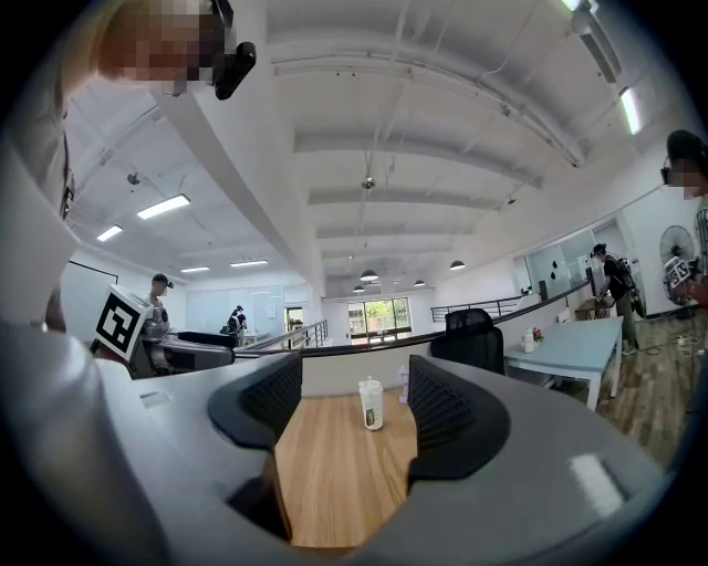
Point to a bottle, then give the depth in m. (372, 402), 0.5 m
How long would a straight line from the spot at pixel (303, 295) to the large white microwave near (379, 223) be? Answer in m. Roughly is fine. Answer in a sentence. I can't tell, because I don't see any large white microwave.
